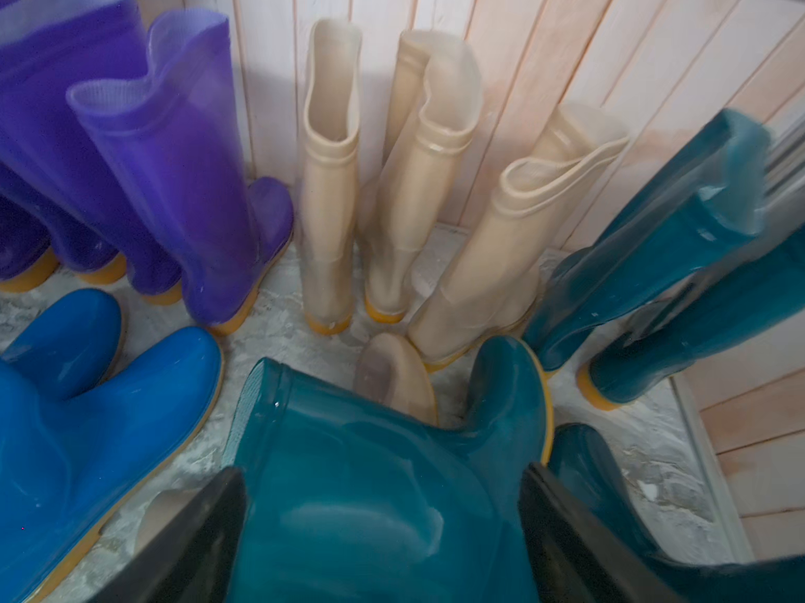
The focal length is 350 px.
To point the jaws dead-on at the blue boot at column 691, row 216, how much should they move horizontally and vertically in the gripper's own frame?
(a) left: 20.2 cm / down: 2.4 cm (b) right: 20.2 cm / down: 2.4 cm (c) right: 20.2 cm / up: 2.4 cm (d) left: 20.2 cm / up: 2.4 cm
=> (c) right: 20.2 cm / up: 2.4 cm
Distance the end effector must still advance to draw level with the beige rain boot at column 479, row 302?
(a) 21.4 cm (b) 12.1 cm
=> (a) 21.4 cm
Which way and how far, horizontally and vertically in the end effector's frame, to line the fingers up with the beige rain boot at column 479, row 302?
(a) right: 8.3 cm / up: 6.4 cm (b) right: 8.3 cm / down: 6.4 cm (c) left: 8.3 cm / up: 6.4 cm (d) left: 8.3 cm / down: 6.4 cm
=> (b) right: 8.3 cm / down: 6.4 cm
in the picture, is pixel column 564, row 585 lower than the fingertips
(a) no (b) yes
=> (b) yes
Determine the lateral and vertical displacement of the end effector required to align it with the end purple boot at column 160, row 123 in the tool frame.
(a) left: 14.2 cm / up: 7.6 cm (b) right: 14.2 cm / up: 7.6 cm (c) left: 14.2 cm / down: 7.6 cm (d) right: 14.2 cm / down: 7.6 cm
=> (a) left: 14.2 cm / up: 7.6 cm
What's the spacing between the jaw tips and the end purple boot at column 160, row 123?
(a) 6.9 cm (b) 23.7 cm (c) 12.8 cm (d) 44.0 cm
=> (b) 23.7 cm
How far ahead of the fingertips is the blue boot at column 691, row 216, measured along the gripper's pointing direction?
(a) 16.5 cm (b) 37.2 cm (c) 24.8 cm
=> (a) 16.5 cm
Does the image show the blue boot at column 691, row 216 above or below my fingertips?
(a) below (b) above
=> (b) above
